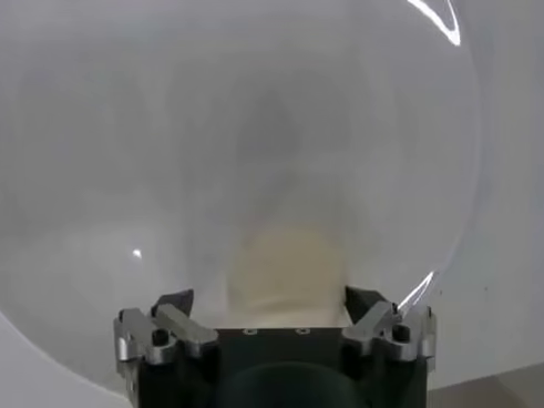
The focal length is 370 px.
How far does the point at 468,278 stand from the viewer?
0.958ft

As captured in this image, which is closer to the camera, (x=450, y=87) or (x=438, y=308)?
(x=450, y=87)

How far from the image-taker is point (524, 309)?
312 millimetres

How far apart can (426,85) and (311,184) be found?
9.7cm

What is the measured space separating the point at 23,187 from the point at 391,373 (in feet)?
0.668

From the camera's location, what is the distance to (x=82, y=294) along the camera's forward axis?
0.688 ft

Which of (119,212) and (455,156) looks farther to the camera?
(455,156)

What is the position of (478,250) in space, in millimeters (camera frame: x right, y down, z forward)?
(160, 36, 291)

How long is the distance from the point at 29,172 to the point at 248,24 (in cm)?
15.0

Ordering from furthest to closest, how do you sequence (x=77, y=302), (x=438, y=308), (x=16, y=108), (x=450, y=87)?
(x=438, y=308) > (x=450, y=87) > (x=77, y=302) > (x=16, y=108)

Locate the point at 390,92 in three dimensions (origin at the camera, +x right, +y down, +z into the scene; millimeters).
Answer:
(77, -72, 242)

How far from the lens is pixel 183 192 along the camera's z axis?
221mm

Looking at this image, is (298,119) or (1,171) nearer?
(1,171)

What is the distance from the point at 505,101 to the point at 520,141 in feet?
0.110

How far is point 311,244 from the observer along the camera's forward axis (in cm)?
24.5

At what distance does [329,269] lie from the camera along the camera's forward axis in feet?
0.819

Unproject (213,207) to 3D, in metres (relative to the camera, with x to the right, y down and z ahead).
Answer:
(-0.037, 0.002, 0.227)

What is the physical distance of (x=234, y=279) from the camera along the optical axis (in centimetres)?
25.6

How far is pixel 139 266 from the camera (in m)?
0.220

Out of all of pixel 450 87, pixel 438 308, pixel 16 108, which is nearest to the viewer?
pixel 16 108

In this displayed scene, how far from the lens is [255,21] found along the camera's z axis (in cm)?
21.5

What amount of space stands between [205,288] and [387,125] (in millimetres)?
166

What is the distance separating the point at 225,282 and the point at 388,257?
0.381 ft
